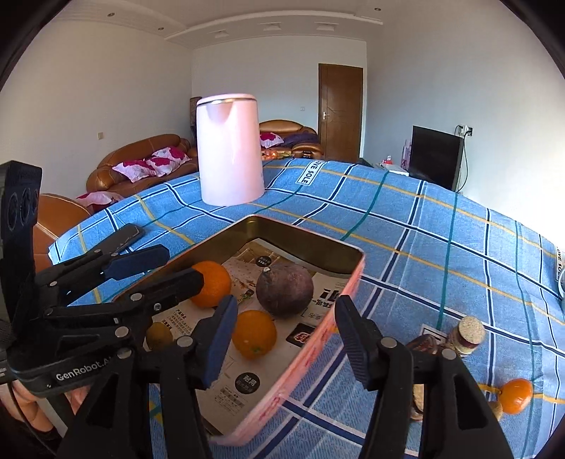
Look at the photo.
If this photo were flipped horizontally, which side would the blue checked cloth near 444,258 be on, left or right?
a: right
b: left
b: left
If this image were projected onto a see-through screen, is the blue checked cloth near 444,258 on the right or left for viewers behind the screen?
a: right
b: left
b: left
